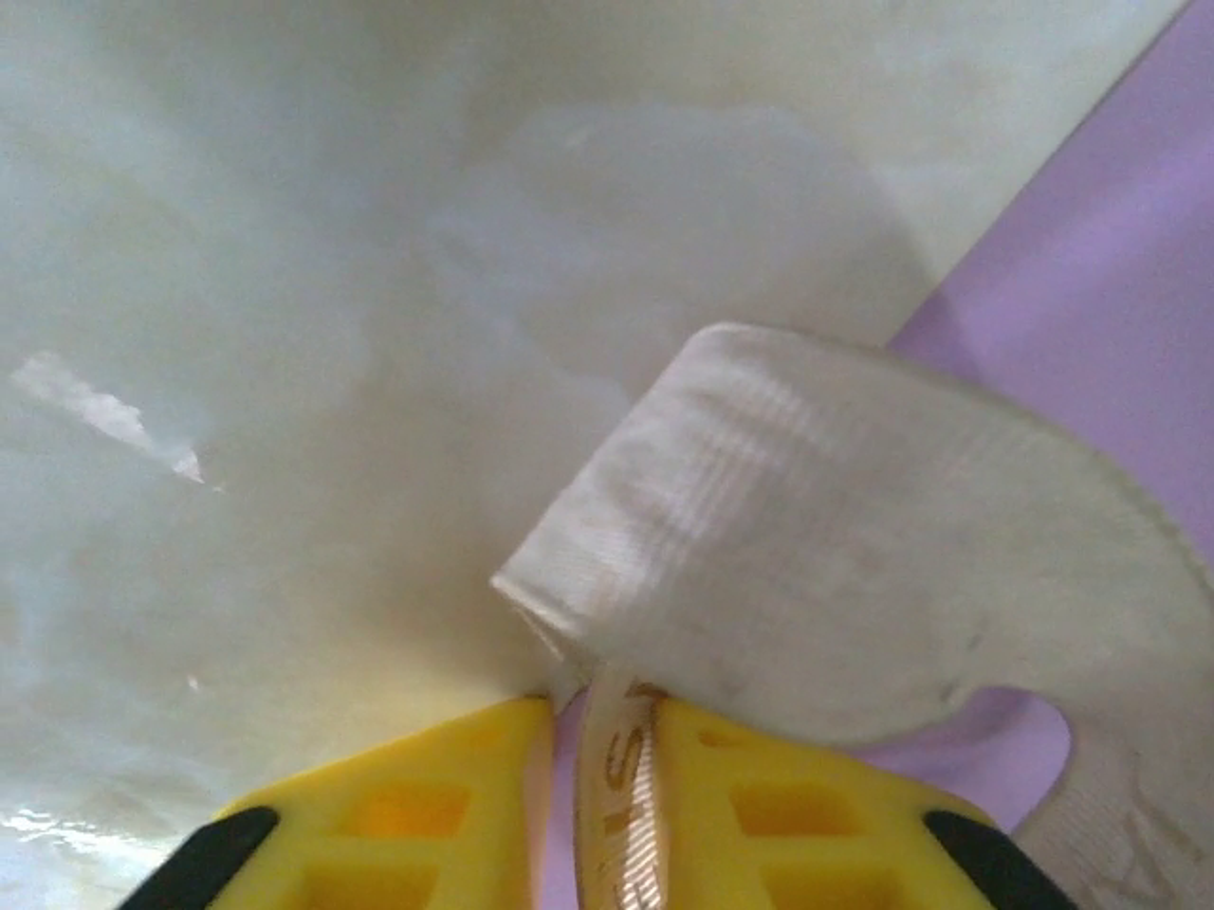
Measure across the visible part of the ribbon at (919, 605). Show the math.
True size ≈ 3.8 cm
Edge pixels: (852, 744), (1016, 406)
Apparent size = √((1016 - 852)² + (744 - 406)²) = 376 px
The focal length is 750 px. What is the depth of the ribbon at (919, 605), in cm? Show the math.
Depth = focal length · true size / apparent size = 750 · 3.8 / 376 = 7.6 cm
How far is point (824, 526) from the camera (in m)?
0.069
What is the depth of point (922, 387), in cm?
6.5
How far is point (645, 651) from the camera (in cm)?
7.3
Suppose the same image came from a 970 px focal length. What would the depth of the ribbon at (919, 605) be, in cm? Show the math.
Depth = focal length · true size / apparent size = 970 · 3.8 / 376 = 9.8 cm
